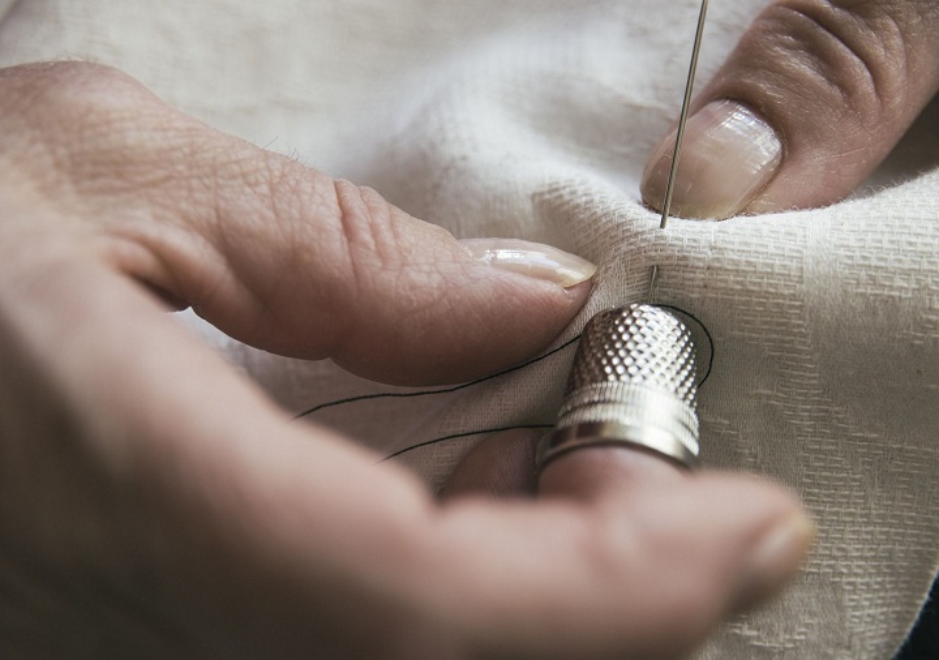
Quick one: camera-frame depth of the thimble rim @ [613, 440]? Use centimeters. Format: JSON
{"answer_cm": 14.7}

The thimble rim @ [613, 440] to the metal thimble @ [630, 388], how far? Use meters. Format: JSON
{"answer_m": 0.007}

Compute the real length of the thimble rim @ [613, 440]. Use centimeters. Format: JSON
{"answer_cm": 1.7}

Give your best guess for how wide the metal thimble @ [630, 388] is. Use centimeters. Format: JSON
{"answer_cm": 1.6}

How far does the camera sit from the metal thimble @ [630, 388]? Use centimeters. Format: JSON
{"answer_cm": 15.2}

